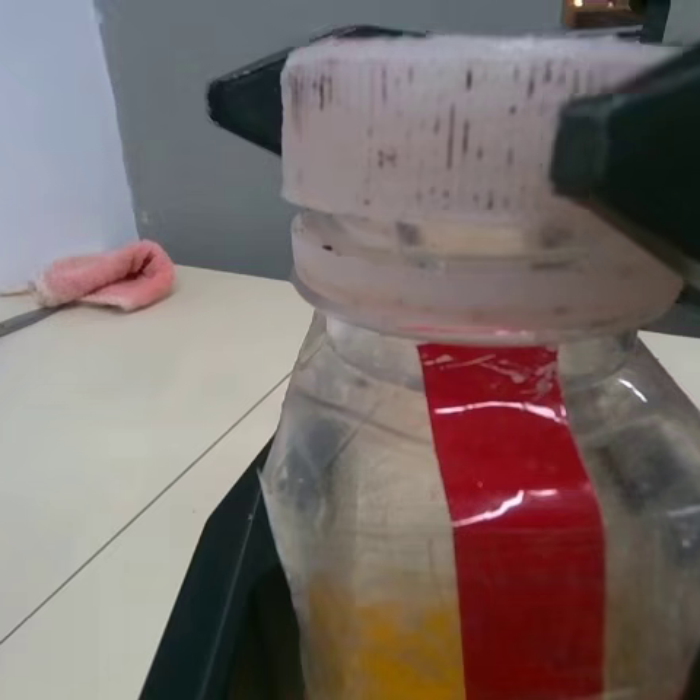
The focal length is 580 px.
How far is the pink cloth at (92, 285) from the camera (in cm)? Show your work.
True span ≈ 13.6 cm
Edges: (37, 299), (174, 267)
Span in the image = √((174 - 37)² + (299 - 267)²) = 141 px
Depth = focal length × true span / span in the image = 580 × 13.6 / 141 = 55.9 cm
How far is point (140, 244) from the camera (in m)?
0.613
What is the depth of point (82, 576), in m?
0.284
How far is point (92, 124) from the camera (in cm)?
67.4
